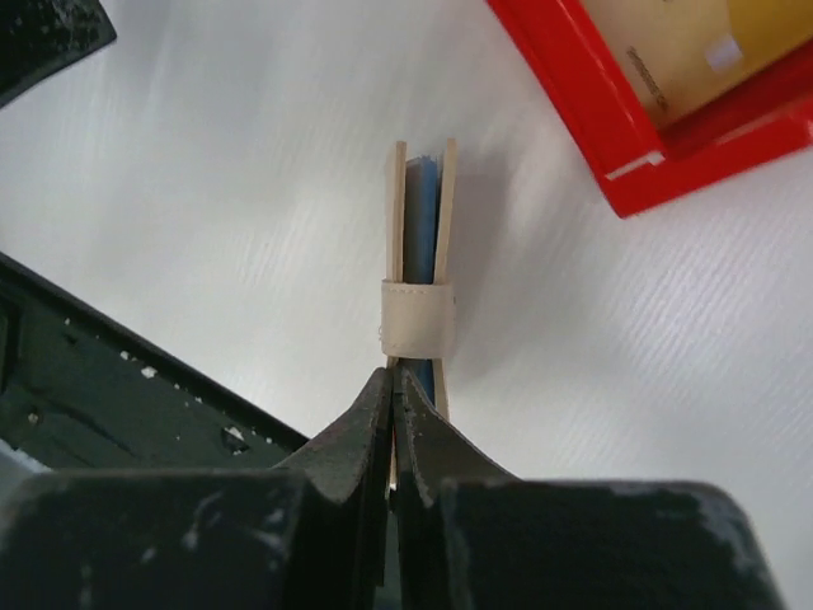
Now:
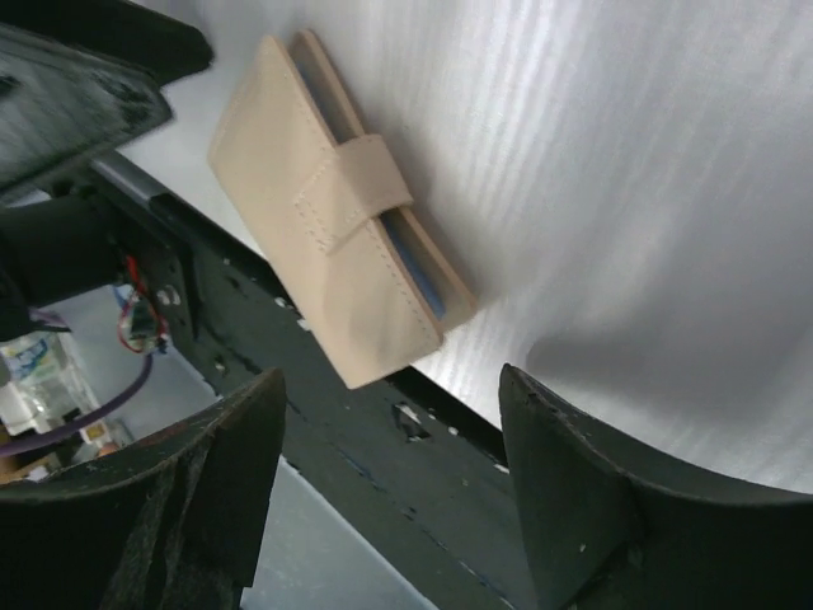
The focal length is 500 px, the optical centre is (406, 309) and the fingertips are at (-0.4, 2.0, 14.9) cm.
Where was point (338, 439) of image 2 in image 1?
[164, 466]
